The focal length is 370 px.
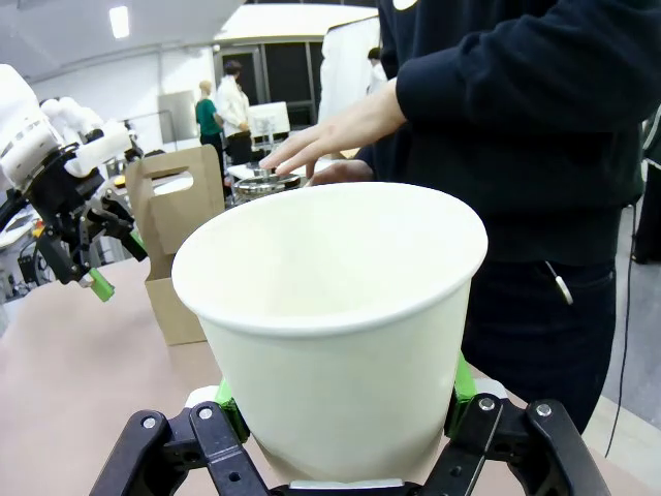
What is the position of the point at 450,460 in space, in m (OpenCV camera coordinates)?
(0.029, 0.049, 0.079)

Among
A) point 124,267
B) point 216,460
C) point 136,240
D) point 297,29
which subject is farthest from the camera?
point 297,29

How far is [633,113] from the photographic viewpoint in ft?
0.680

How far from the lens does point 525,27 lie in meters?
0.219

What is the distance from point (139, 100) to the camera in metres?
5.151

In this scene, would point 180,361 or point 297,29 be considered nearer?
point 180,361

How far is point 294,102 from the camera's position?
243.25 inches

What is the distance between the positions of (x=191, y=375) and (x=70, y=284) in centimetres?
48.5

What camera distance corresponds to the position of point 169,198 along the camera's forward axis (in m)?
0.466

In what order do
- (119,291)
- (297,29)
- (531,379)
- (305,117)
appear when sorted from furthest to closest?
(305,117), (297,29), (119,291), (531,379)

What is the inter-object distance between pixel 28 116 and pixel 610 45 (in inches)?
22.09

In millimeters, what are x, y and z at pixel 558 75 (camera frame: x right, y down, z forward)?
(165, -131, 215)

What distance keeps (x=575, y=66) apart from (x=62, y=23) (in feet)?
15.655

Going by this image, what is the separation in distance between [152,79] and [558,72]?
640.5 cm

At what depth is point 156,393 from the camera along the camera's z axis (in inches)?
13.88

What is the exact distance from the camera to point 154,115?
17.076 ft

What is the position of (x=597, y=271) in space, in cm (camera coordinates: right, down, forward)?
(27.5, 1.4, 32.0)

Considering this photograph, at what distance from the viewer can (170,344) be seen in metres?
0.439

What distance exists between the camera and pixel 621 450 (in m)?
1.023

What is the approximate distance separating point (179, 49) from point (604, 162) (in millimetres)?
6531

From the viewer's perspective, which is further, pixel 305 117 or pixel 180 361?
pixel 305 117

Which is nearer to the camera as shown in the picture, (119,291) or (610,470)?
(610,470)

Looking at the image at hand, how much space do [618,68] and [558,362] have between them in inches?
12.19
